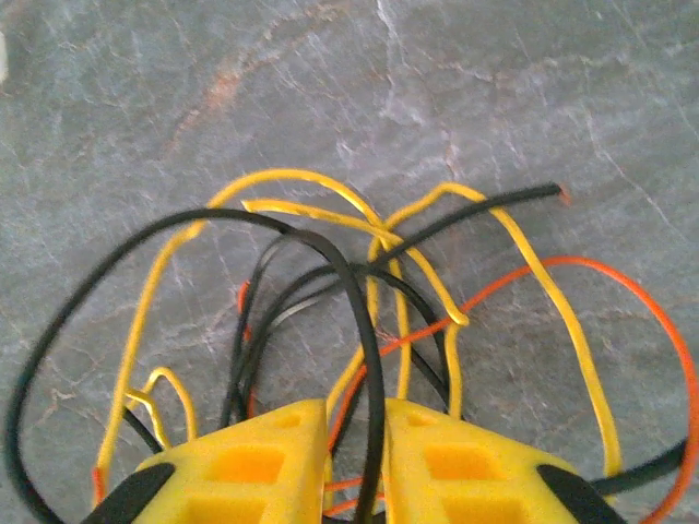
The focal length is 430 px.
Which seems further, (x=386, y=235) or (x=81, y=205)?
(x=81, y=205)

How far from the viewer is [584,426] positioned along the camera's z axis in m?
0.119

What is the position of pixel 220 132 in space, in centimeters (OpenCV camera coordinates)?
(-4.8, -4.5, 15.3)

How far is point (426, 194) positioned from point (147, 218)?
0.108m

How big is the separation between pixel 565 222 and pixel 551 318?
0.090 ft

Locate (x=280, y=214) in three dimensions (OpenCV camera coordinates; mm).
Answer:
(-25, -15, 147)

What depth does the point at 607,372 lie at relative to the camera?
0.117 m

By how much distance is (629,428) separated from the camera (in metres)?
0.116

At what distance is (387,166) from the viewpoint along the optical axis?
13.4 centimetres

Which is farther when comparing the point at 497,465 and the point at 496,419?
the point at 496,419

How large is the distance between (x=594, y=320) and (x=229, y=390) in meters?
0.118

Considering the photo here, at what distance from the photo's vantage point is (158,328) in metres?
0.166

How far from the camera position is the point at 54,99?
17.8 centimetres

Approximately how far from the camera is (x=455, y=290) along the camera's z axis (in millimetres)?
129

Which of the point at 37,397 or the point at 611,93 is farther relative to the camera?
the point at 37,397

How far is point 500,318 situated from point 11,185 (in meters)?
0.212

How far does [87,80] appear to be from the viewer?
0.562ft
